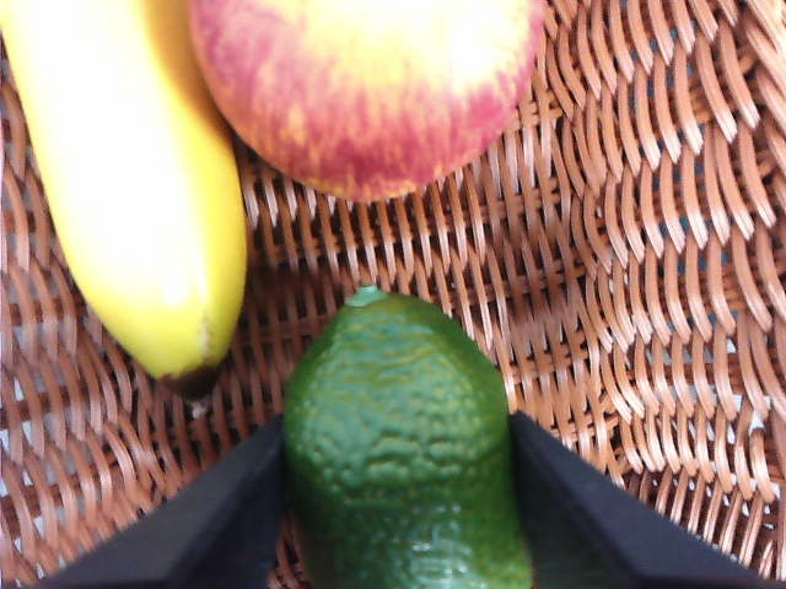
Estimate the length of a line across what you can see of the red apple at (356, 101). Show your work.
Actual size ≈ 5.9 cm
Edge pixels: (216, 101), (518, 101)
Apparent size = 518 - 216 = 302 px
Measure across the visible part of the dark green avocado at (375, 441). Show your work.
Actual size ≈ 4.2 cm
Edge pixels: (285, 448), (510, 433)
Apparent size = √((510 - 285)² + (448 - 433)²) = 225 px
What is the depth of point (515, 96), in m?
0.107
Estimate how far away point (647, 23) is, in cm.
13.1
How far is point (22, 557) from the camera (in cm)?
13.0
